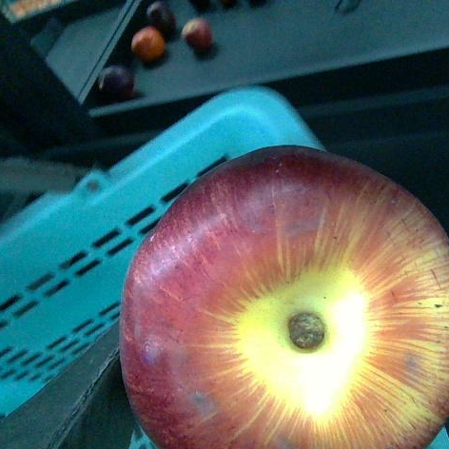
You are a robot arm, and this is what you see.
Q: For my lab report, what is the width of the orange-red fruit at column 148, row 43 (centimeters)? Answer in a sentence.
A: The real width of the orange-red fruit at column 148, row 43 is roughly 8.3 centimeters.
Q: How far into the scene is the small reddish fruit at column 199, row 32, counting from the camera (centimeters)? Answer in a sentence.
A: The small reddish fruit at column 199, row 32 appears at a camera distance of 90.2 centimeters.
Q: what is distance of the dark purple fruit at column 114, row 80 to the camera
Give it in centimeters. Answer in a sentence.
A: Looking through the camera, the dark purple fruit at column 114, row 80 is about 88.2 centimeters away.
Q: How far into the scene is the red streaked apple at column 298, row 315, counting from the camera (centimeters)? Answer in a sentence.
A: The camera sees the red streaked apple at column 298, row 315 at a depth of 6.6 centimeters.
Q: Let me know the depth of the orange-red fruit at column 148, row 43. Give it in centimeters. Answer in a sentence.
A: The orange-red fruit at column 148, row 43 appears at a camera distance of 95.7 centimeters.
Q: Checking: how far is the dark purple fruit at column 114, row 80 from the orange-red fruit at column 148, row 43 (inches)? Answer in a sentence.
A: The vector from the dark purple fruit at column 114, row 80 to the orange-red fruit at column 148, row 43 has a length of 6.2 inches.
